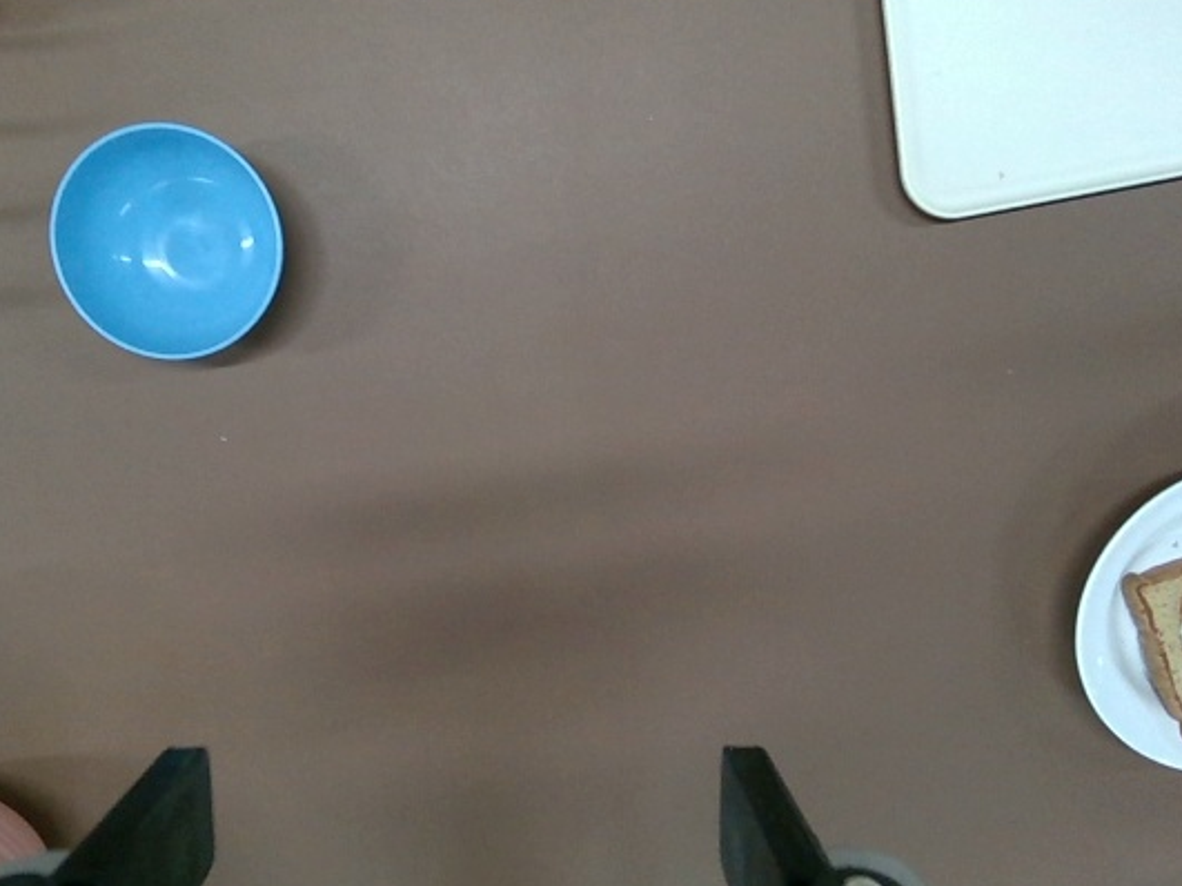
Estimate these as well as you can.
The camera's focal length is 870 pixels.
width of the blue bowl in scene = 131 mm
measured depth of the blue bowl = 540 mm
